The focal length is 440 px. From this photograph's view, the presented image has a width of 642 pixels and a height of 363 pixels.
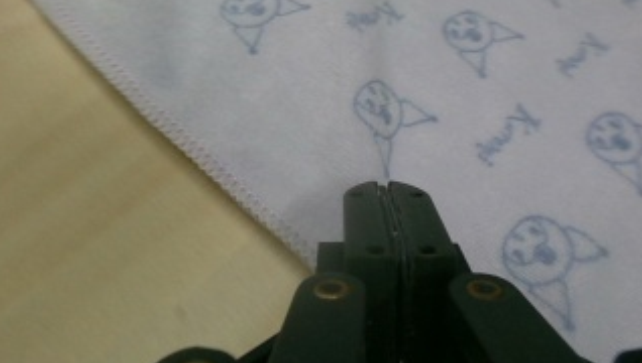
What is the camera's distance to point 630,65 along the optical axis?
18.4 cm

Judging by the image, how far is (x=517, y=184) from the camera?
154 millimetres

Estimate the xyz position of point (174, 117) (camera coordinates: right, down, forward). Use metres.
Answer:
(-0.047, -0.020, 0.143)

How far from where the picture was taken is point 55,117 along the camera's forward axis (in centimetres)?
13.7

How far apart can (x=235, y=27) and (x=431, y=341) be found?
0.451ft

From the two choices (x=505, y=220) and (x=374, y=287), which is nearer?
(x=374, y=287)

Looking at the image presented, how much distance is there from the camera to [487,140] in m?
0.164

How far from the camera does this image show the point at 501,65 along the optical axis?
17.8cm

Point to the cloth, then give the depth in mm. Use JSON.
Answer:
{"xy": [519, 71], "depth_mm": 177}

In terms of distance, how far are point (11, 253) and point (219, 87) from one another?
3.15 inches

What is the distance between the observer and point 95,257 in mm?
129

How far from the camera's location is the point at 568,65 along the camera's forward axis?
7.09 inches

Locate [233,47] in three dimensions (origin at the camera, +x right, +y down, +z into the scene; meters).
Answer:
(-0.032, -0.050, 0.166)

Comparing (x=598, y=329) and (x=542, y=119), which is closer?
(x=598, y=329)

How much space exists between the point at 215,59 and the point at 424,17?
8.8 centimetres

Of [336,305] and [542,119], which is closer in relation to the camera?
[336,305]

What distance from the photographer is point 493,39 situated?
182mm

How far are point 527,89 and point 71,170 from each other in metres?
0.167
